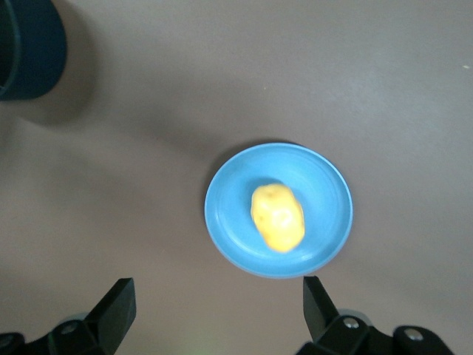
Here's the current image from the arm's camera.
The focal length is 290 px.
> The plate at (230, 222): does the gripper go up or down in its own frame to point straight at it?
down
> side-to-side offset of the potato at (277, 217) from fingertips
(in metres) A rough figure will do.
0.06 metres right
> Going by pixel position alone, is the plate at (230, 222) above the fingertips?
yes
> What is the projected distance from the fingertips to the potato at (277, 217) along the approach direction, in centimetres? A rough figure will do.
19 centimetres
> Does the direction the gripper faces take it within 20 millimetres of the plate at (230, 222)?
no
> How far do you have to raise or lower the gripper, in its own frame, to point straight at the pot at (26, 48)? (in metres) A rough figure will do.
0.18 metres up
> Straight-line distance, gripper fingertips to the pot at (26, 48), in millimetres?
329 millimetres
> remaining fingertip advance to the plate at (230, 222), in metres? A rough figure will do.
0.24 metres
